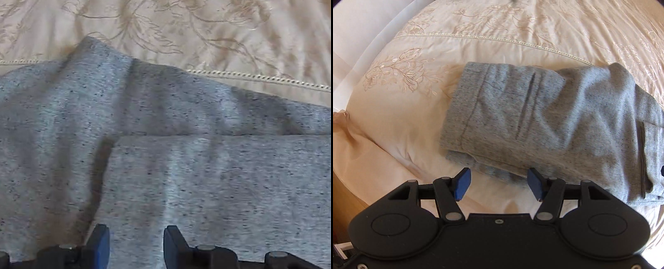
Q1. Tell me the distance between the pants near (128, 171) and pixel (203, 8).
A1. Approximately 0.211 metres.

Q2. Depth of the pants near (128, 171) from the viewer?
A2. The depth is 0.236 metres.

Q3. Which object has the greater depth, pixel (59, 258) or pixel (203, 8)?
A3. That would be pixel (203, 8).

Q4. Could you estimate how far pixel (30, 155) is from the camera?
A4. That's 0.253 metres.

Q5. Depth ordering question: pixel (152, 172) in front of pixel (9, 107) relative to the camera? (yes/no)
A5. Yes

